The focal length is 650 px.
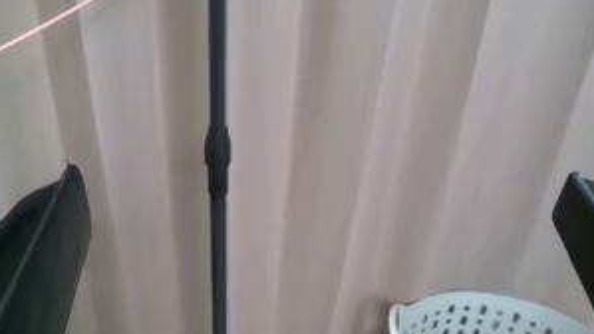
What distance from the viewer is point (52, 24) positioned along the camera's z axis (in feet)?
3.06

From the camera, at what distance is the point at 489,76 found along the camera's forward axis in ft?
3.38

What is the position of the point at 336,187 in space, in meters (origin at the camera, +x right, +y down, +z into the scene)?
(0.069, 0.038, 1.134)

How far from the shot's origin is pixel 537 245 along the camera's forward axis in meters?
1.27

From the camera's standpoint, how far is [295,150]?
113.7 centimetres

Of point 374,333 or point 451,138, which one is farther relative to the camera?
point 374,333

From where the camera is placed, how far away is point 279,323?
137.6 cm

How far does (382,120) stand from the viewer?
1.06 metres

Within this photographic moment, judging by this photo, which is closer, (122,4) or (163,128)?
(122,4)

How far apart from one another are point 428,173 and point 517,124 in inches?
6.62

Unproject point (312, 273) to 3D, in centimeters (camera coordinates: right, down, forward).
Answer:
(3.1, 21.0, 125.8)

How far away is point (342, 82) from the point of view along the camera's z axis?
1.02 meters

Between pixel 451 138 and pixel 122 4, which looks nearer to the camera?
pixel 122 4

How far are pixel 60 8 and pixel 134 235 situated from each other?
16.06 inches

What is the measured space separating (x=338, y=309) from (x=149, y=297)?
1.234 ft

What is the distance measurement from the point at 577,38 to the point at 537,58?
62 millimetres

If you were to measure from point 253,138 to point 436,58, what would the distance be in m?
0.31

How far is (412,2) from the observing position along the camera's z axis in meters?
0.95

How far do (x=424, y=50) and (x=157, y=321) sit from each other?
2.384ft

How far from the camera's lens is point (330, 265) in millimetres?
1225

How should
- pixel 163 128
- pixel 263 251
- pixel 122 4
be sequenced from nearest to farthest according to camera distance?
pixel 122 4
pixel 163 128
pixel 263 251

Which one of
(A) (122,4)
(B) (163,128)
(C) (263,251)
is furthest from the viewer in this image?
(C) (263,251)

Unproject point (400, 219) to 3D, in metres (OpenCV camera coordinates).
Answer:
(0.193, 0.101, 1.215)
